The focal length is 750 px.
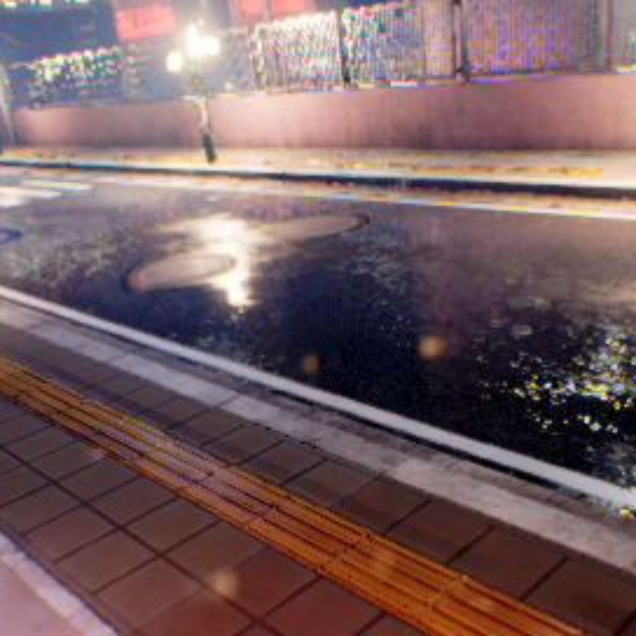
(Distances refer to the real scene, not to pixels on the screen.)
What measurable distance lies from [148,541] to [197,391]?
1.64m

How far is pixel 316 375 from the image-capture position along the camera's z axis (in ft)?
17.6

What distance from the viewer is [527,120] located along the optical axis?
1196cm

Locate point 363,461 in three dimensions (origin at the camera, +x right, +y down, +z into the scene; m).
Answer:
(0.23, 0.74, 3.67)

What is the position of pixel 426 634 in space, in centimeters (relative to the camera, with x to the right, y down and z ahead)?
(38, 111, 246)

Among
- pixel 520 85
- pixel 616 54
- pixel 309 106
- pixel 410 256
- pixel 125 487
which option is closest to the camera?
pixel 125 487

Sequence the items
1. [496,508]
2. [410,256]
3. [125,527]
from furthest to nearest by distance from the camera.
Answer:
[410,256] → [125,527] → [496,508]

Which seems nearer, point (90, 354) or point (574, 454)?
point (574, 454)

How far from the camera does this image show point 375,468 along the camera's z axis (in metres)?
3.59

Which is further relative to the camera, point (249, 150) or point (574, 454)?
point (249, 150)

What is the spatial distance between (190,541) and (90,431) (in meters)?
1.48

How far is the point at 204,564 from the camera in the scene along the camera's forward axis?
3.02 metres

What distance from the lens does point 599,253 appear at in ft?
24.1

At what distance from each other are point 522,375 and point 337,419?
129 cm

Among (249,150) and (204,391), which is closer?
(204,391)

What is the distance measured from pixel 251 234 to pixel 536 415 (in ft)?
20.7

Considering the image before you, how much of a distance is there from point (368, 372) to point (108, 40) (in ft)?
272

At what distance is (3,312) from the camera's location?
23.6ft

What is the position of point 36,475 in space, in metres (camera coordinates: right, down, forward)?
(-1.51, 0.87, 3.98)

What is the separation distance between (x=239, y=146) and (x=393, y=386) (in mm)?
13147

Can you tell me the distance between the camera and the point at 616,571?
8.68ft

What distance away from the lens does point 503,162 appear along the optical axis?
11.7m

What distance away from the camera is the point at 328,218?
1046 centimetres
